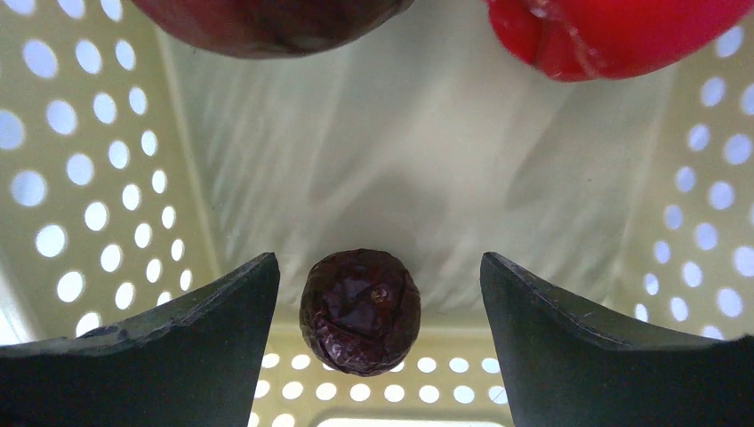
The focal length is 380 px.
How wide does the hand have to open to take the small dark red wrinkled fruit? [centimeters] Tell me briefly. Edge to edge, the small dark red wrinkled fruit spans 4.8cm.
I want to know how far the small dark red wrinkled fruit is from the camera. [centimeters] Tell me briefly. In this image, the depth of the small dark red wrinkled fruit is roughly 14.4cm.
